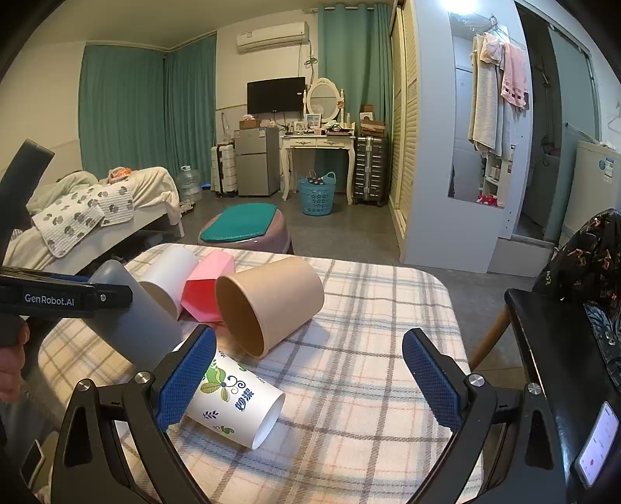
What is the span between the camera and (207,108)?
8.698 ft

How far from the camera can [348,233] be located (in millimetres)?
1818

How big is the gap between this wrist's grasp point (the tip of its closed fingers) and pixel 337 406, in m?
0.106

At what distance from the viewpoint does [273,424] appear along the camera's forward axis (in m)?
0.161

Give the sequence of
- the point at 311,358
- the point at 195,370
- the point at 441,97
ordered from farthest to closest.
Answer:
1. the point at 441,97
2. the point at 311,358
3. the point at 195,370

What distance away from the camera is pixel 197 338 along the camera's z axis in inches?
3.59

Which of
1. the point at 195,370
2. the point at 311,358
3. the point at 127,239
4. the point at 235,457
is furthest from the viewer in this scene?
the point at 127,239

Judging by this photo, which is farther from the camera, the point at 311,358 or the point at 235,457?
the point at 311,358

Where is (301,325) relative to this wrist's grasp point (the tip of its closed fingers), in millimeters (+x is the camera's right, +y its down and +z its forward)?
(-10, 31, 116)

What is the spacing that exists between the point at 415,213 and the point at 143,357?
52.02 inches

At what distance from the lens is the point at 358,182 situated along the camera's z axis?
229.0 centimetres

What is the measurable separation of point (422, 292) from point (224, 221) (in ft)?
1.959

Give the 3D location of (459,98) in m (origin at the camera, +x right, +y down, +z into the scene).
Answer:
(0.774, -0.842, 0.847)

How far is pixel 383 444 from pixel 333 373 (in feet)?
0.285

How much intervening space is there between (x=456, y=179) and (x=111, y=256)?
2.185m

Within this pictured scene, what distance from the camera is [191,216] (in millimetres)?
2230

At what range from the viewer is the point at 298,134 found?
2.239 metres

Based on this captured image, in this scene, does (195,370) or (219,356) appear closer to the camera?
(195,370)

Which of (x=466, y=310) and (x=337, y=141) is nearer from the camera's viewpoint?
(x=466, y=310)

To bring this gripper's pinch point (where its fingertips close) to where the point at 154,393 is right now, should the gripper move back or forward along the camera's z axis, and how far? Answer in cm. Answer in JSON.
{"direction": "back", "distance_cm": 7.2}

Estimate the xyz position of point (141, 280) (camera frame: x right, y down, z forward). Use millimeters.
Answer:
(-200, 23, 231)

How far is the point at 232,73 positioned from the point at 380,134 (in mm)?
2126

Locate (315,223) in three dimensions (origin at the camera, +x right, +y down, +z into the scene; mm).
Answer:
(42, -316, 2004)

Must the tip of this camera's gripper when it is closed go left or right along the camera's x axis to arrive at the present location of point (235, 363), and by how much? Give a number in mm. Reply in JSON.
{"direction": "left", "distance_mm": 58}

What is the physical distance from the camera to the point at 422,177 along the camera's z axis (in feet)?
3.619

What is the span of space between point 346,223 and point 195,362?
77.92 inches

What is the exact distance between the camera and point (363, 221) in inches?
79.21
